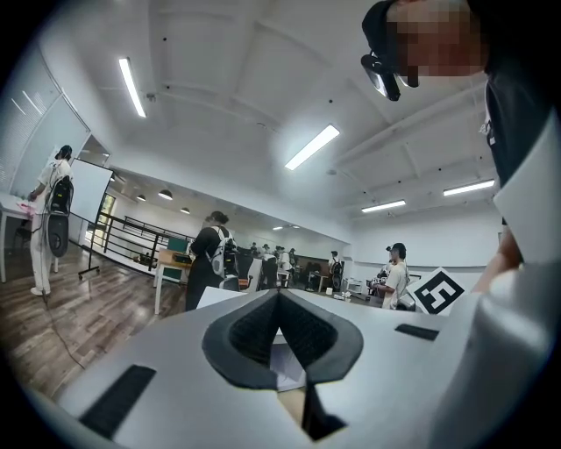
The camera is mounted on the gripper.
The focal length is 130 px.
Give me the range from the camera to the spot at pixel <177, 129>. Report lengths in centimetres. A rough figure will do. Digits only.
262
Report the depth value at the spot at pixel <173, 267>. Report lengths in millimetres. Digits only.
1452
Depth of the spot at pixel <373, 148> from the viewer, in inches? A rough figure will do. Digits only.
88
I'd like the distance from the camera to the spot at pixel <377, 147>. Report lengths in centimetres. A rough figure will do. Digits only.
219
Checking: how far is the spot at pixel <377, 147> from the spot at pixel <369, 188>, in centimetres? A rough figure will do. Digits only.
151
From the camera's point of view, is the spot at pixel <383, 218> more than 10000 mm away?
no
